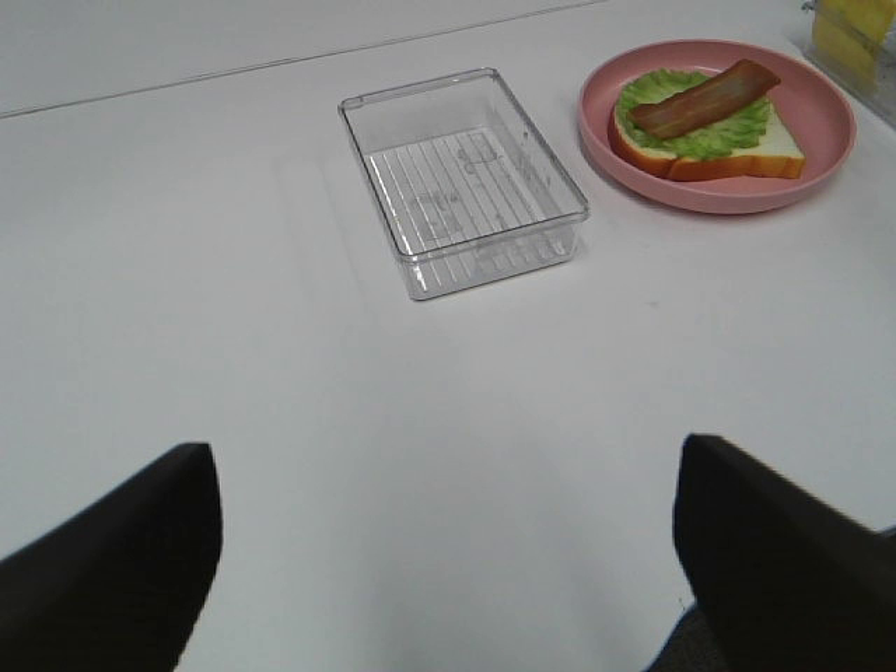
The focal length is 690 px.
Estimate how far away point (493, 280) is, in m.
0.480
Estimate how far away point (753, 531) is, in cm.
9.5
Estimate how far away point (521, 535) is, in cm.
36.3
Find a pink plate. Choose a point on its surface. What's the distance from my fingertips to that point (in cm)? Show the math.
Where the fingertips would meet: pixel (445, 487), depth: about 12.1 cm
Pink plate: pixel (816, 112), depth: about 56.2 cm
Forward = object depth - fingertip depth = 56.2 - 12.1 = 44.1 cm
Right of the fingertips: about 29.9 cm
Down from the fingertips: about -18.7 cm
Distance = sqrt(forward^2 + right^2 + down^2) = sqrt(44.1^2 + 29.9^2 + (-18.7)^2) = 56.5 cm
